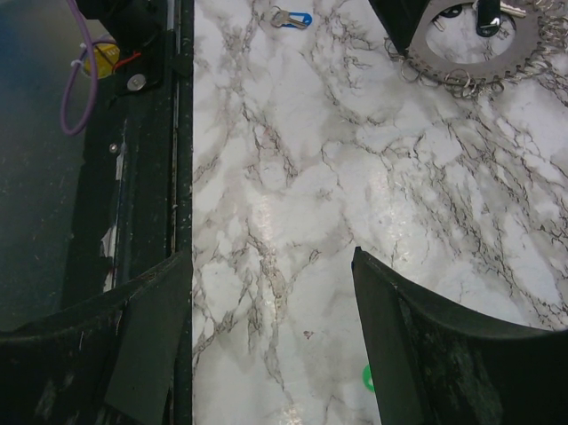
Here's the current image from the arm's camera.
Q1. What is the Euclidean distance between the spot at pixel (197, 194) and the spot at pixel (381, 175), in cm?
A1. Roughly 19.4cm

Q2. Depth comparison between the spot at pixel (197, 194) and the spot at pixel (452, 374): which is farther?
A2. The spot at pixel (197, 194)

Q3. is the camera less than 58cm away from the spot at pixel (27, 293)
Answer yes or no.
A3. Yes

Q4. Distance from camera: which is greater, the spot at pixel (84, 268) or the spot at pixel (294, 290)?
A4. The spot at pixel (84, 268)

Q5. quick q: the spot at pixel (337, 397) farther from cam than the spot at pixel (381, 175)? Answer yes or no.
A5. No

